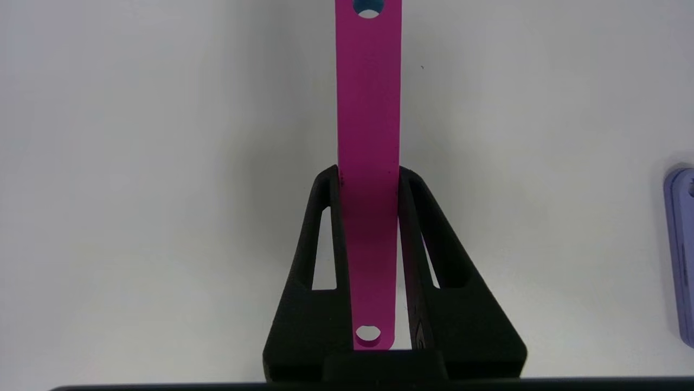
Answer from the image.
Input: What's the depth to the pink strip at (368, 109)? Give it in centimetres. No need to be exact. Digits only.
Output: 11
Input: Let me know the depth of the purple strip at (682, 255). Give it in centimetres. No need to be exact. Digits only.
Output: 16
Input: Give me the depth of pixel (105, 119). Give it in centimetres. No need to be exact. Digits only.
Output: 17
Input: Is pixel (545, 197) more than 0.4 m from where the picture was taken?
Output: no
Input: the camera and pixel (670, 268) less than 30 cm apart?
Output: yes
